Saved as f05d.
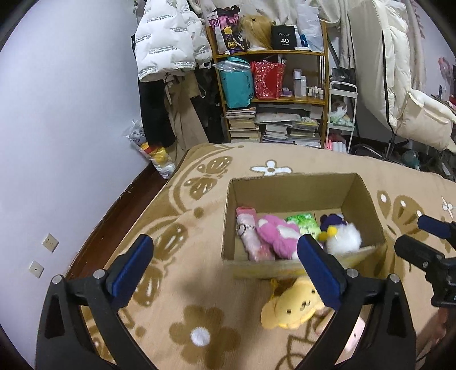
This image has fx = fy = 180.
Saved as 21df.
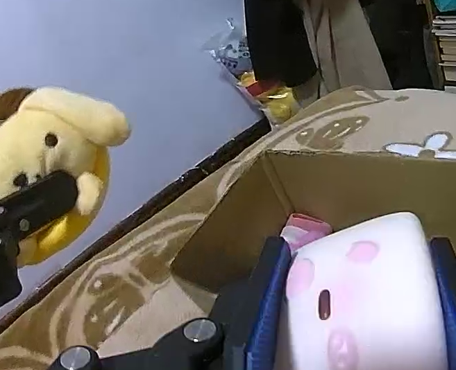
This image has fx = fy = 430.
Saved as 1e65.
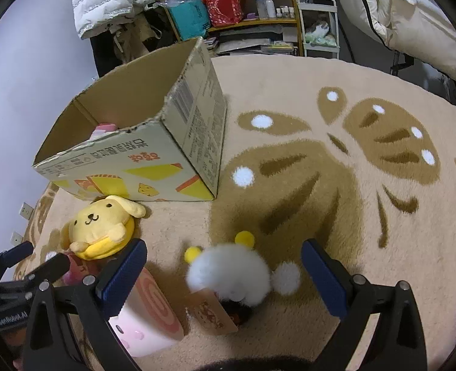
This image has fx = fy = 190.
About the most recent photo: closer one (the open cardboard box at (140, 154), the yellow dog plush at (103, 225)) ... The open cardboard box
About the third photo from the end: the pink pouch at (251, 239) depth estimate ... 0.286 metres
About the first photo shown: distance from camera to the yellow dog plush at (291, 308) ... 0.192 metres
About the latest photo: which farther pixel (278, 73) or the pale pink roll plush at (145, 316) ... Pixel (278, 73)
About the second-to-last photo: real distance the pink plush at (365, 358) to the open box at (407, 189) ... 0.257 metres
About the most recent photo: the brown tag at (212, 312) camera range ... 0.111 metres
